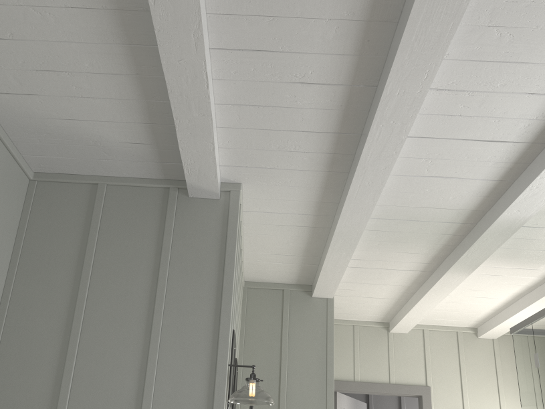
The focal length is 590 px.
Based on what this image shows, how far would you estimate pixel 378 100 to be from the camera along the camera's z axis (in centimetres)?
240

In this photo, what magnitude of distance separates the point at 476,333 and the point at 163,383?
3933 millimetres

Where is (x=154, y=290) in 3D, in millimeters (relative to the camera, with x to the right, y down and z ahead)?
(-606, 444, 3006)

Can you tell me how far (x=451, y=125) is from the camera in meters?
2.68

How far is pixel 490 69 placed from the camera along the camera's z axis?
2.33 meters

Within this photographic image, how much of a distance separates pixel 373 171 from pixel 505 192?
84 cm

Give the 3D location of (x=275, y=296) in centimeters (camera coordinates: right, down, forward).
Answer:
(2, 75, 484)

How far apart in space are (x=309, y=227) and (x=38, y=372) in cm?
181

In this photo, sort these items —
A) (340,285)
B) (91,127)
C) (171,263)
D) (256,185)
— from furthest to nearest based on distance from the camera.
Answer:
(340,285), (256,185), (171,263), (91,127)

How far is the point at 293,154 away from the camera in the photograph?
9.74ft

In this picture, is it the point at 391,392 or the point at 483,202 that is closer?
the point at 483,202

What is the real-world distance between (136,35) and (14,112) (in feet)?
2.89

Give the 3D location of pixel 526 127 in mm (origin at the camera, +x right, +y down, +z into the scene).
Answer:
(1119, -338, 2673)

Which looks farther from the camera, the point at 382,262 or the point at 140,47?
the point at 382,262

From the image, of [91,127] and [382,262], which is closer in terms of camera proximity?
[91,127]

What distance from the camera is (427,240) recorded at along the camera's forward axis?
12.8 feet

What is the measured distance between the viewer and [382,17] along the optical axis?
2.09 m

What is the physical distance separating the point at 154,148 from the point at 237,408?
7.76 feet

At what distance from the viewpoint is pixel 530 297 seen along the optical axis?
475cm

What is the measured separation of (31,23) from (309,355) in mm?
3317

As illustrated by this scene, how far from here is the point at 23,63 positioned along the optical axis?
238 cm

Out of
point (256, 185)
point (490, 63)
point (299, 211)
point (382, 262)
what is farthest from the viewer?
point (382, 262)

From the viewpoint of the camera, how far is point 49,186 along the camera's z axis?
3.24 m
